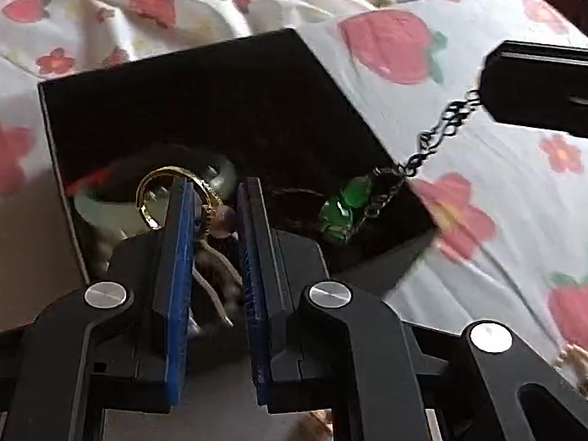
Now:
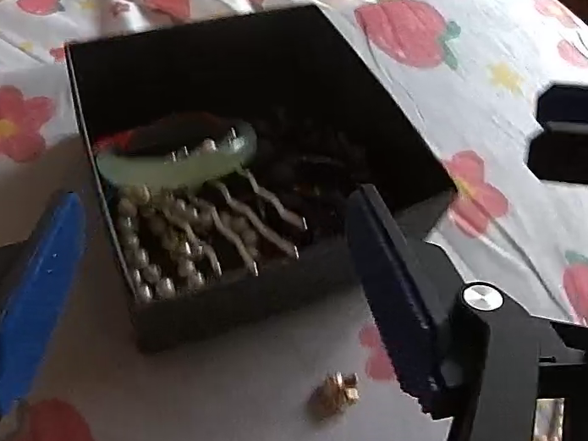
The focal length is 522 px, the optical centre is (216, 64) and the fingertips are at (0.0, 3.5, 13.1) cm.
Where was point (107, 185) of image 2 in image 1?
[82, 228]
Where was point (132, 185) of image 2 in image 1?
[108, 228]
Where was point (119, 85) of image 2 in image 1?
[96, 116]
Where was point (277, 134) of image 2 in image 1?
[257, 165]
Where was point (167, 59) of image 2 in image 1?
[143, 89]
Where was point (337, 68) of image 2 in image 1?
[315, 96]
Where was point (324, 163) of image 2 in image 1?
[305, 195]
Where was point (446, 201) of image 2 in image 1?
[433, 229]
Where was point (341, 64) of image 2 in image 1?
[319, 92]
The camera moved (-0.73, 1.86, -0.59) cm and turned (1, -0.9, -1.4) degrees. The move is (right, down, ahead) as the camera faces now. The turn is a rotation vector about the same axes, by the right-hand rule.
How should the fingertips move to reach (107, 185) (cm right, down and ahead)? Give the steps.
In image 1: (82, 228)
Lens distortion: too large to triangulate
Estimated depth ≈ 20.5 cm
Right of the camera ≈ -4.5 cm
Down from the camera ≈ 4.9 cm
From the fingertips = (right, down, depth) - fingertips = (-4.5, 4.9, 20.5) - (0.0, 3.5, 13.1) = (-4.5, 1.4, 7.4) cm
Between the fingers? no
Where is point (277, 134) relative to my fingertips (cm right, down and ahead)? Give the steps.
In image 1: (257, 165)
Lens distortion: small
Without the rotation = (257, 165) rotated by (-1, 0.9, 1.4) degrees = (263, 176)
Shift in y = 176 - 134 = 42 px
Pixels from centre = 176 - 64 = 112 px
Depth = (focal length · move down - pixels from centre · move ahead) / shift = (522 · 1.86 - 112 · (-0.59)) / 42 = (970.92 - (-66.08)) / 42 = 1037 / 42 = 24.7 cm
Right of the camera = (x - centre x) · depth / focal length = (277 - 216) · 24.7 / 522 = 2.9 cm
Down from the camera = (y - centre y) · depth / focal length = (134 - 64) · 24.7 / 522 = 3.3 cm
From the fingertips = (right, down, depth) - fingertips = (2.9, 3.3, 24.7) - (0.0, 3.5, 13.1) = (2.9, -0.2, 11.6) cm
Between the fingers? no
